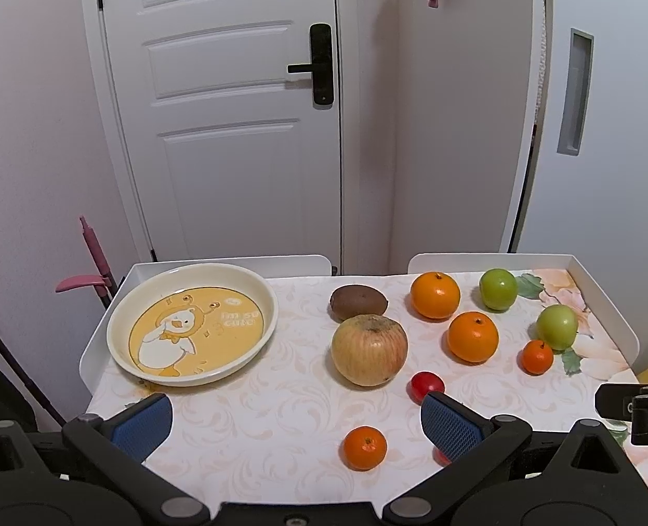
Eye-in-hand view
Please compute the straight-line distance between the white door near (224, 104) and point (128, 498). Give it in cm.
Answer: 129 centimeters
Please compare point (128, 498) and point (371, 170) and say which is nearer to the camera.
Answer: point (128, 498)
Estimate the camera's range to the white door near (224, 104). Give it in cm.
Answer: 117 centimeters
